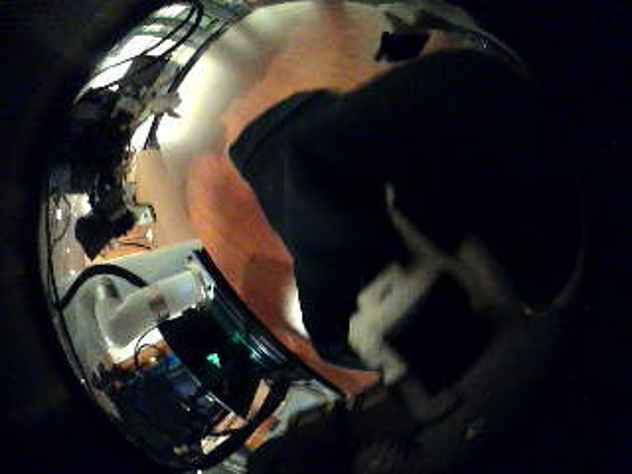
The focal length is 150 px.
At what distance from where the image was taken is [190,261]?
1.111 ft

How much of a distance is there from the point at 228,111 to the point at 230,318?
45.9 centimetres

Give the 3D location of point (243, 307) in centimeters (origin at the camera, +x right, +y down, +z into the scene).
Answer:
(-16.8, 18.5, 32.8)

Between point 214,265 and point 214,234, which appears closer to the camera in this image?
point 214,234

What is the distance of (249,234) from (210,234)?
0.09m

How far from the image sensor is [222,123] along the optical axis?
0.18 meters

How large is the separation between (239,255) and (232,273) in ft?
0.14

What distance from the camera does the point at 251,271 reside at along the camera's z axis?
7.76 inches

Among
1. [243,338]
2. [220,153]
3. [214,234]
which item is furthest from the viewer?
[243,338]

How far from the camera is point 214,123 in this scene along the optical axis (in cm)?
18.4

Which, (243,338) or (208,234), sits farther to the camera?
(243,338)

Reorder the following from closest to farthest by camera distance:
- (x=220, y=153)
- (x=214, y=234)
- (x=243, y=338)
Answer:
1. (x=220, y=153)
2. (x=214, y=234)
3. (x=243, y=338)

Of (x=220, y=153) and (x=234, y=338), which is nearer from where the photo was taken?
(x=220, y=153)

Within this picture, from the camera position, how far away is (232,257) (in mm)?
208

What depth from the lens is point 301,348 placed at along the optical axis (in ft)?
0.64

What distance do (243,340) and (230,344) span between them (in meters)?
0.10

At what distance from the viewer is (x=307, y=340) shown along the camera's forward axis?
0.611 feet

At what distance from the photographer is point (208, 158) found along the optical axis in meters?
0.20

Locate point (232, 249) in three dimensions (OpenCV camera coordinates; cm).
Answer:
(-11.8, 2.5, 20.5)

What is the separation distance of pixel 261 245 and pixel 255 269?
38 mm

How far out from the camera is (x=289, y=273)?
17.6 cm

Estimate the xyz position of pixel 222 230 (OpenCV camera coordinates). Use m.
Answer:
(-0.136, -0.005, 0.206)

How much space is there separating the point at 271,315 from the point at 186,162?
1.069 feet
